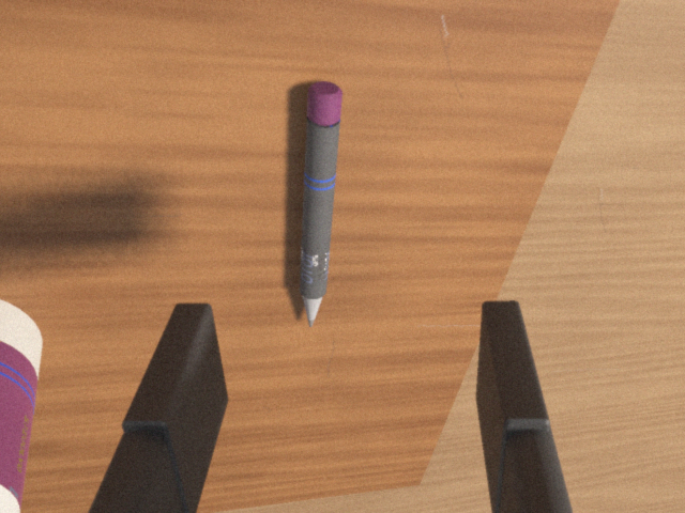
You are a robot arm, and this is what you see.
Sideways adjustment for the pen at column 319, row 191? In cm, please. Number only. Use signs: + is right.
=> -1.2
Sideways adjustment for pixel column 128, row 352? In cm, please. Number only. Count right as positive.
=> -8.0
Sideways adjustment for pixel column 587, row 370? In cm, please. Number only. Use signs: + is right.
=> 9.7
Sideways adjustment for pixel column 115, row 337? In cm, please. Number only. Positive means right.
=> -8.2
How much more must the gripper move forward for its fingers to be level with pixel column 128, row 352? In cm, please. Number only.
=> 7.3
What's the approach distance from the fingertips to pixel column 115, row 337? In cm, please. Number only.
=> 7.0
